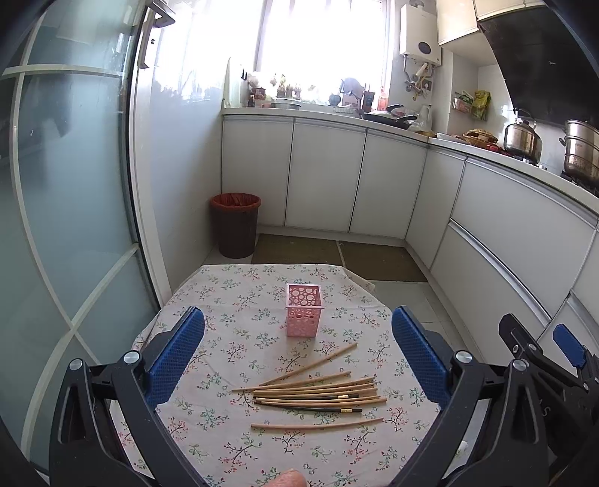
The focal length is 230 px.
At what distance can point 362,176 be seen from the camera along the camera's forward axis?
1.263 m

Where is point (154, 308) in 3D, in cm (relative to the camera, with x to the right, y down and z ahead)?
(-38.8, 17.1, 51.2)

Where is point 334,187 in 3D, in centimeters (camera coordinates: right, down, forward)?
(20.6, -33.1, 130.3)

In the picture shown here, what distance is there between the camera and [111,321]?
33.2 cm

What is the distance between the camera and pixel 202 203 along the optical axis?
41.73 inches

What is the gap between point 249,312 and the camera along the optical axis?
1.812 ft

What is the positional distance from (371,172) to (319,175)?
30.4cm

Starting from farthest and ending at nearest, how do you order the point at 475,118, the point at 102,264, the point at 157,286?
the point at 475,118 → the point at 157,286 → the point at 102,264

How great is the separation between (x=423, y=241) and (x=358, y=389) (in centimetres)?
106.9

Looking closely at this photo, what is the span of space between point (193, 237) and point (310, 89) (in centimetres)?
143.2

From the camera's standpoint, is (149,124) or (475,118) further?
(475,118)

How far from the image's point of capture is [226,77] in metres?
0.978

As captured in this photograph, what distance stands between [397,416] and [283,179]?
1.221 meters

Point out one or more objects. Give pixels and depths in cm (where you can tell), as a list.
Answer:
- glass door (75,187)
- red-lined trash bin (235,225): 111.5 cm
- floral tablecloth (225,300): 57.7 cm
- pink perforated holder (304,310): 45.8 cm

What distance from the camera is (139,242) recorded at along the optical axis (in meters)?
0.424

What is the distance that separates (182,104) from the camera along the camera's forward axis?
0.655 meters

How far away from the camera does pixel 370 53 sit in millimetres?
1346

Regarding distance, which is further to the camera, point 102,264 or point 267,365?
point 267,365
